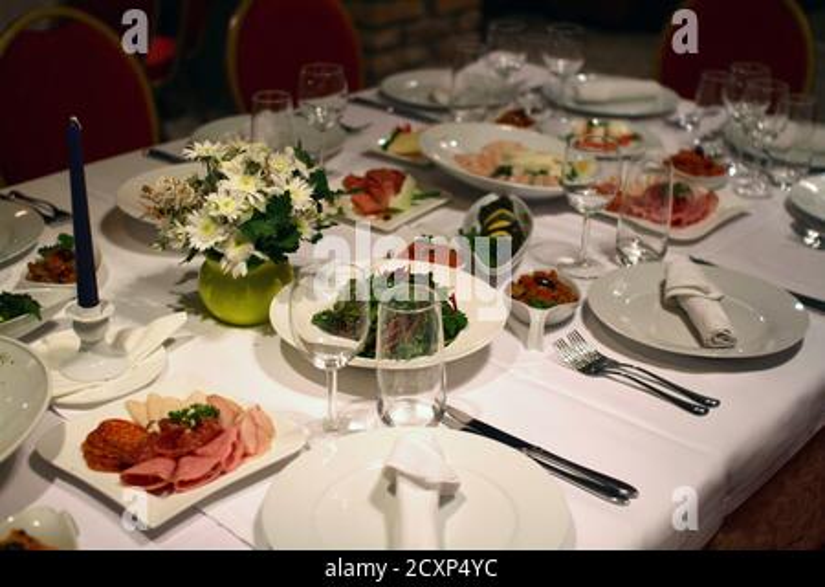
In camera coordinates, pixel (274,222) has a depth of 163.5 centimeters.
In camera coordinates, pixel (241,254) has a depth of 162.9 centimeters.
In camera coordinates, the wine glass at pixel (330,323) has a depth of 148.0 centimeters.
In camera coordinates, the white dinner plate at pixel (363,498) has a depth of 138.7 centimeters.
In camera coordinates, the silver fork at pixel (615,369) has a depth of 162.8 centimeters.
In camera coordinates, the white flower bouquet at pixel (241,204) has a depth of 161.2 centimeters.
